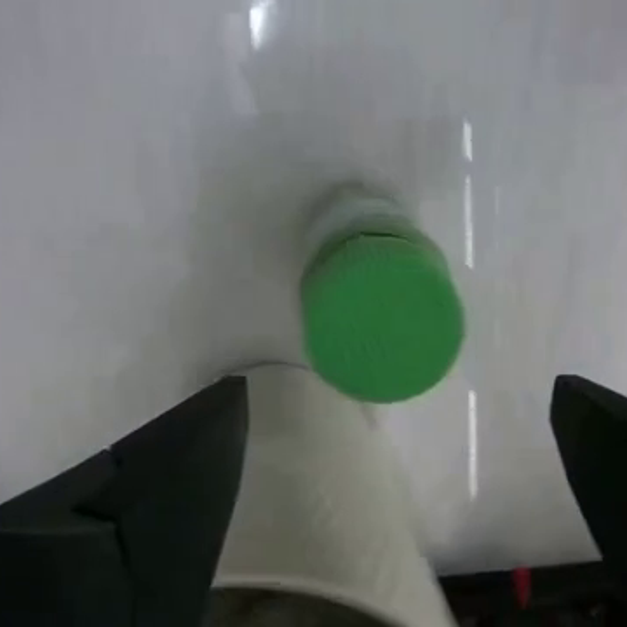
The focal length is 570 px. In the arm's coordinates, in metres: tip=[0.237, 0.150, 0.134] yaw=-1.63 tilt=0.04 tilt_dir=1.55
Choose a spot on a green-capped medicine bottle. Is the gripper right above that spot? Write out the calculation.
Green-capped medicine bottle: pixel (382, 321)
Where the gripper would land: (408, 328)
Offset right in the picture ≈ -0.007 m
Offset up in the picture ≈ 0.002 m
Picture right, in the arm's axes = (cos(yaw), sin(yaw)) = (cos(-1.63), sin(-1.63)) = (-0.059, -0.998)
Picture up, in the arm's axes = (-sin(yaw), cos(yaw)) = (0.998, -0.059)
Move = offset right × picture right + offset up × picture up = -0.007 × (-0.059, -0.998) + 0.002 × (0.998, -0.059) = (0.002, 0.007) m
Target = tip + move = (0.237, 0.150) + (0.002, 0.007) = (0.239, 0.157) m
Distance to move = √(0.002² + 0.007²) = 0.007 m
Lined up (within 0.02 m)? 0.007 < 0.02, so yes
